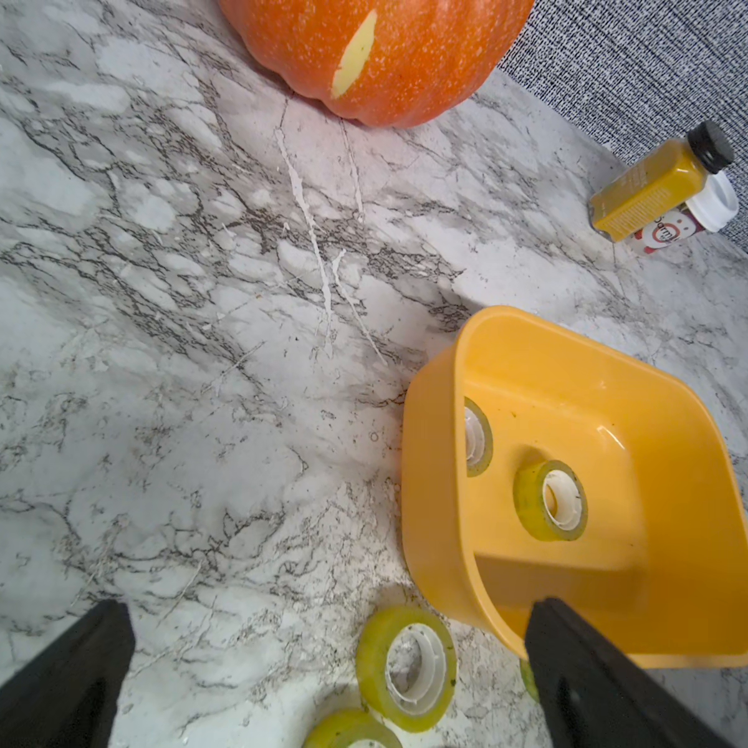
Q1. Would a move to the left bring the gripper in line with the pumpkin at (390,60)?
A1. no

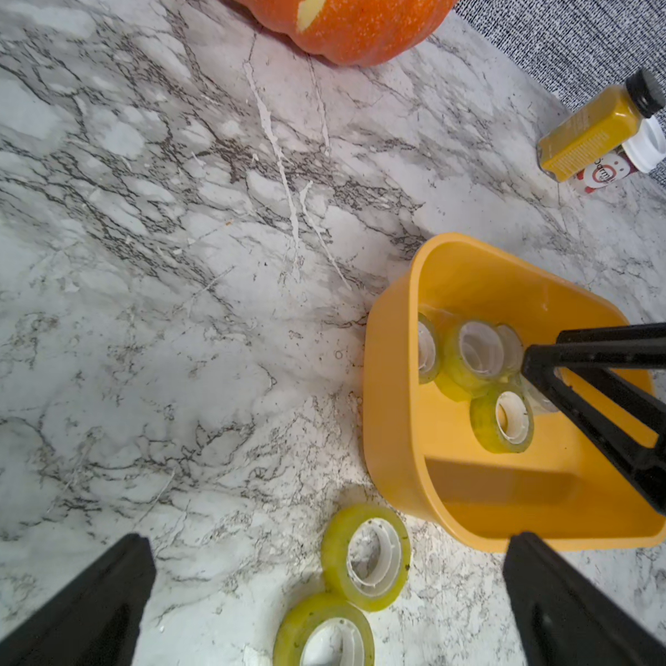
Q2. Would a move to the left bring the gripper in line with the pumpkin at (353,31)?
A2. no

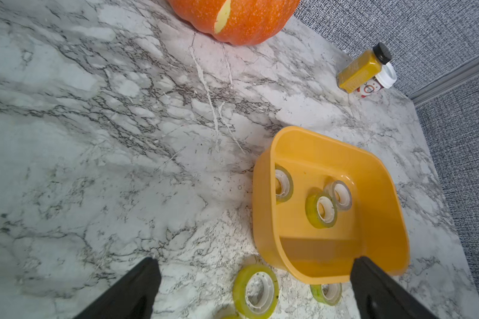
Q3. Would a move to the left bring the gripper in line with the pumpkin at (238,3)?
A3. yes

